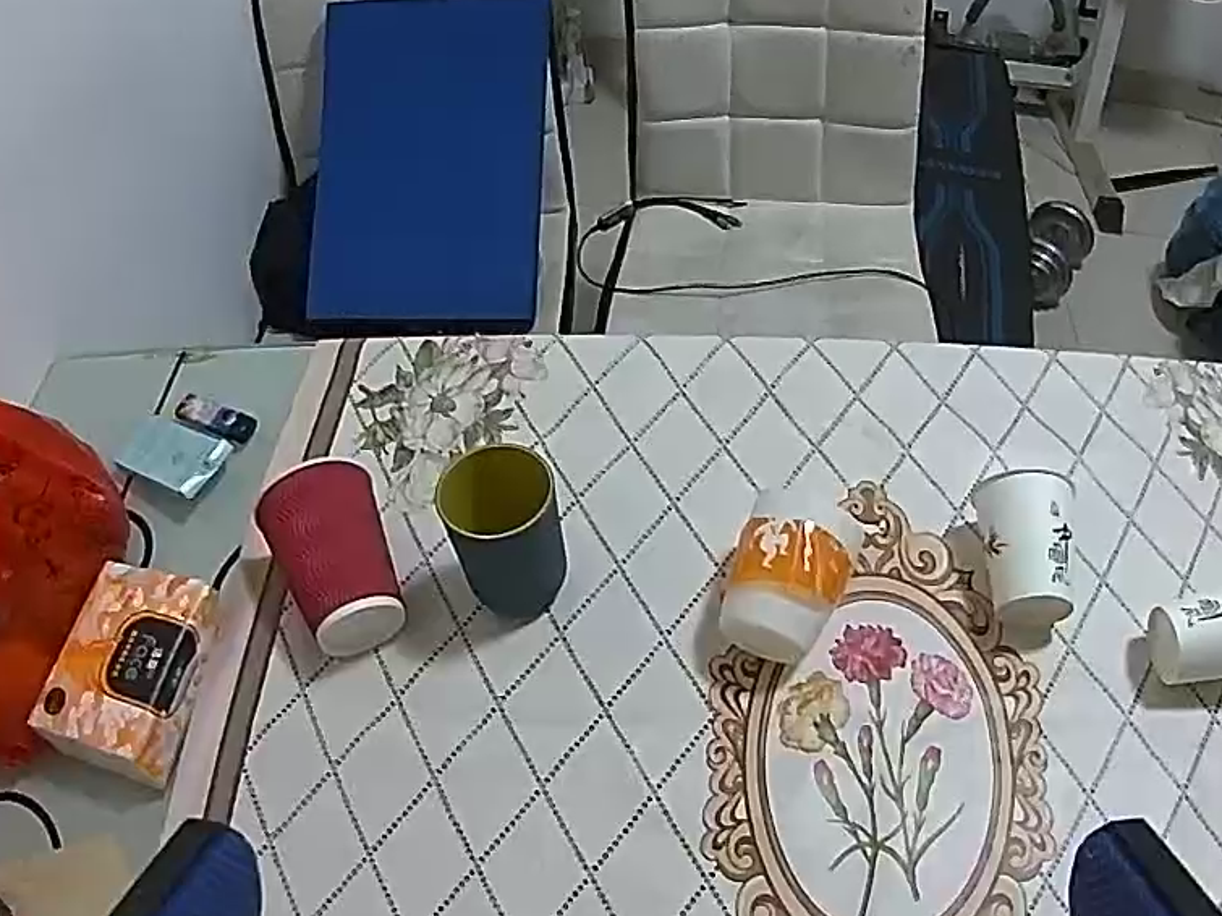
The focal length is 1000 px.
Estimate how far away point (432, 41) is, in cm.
114.7
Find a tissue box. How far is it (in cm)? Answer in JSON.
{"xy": [127, 677], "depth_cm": 57.6}
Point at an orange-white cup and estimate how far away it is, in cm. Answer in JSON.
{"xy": [782, 585], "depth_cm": 58.9}
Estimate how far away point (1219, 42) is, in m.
2.159
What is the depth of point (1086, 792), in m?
0.568
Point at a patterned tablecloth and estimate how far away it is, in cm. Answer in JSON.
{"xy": [555, 895], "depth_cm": 54.7}
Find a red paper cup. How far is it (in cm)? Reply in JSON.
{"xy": [329, 559], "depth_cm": 61.4}
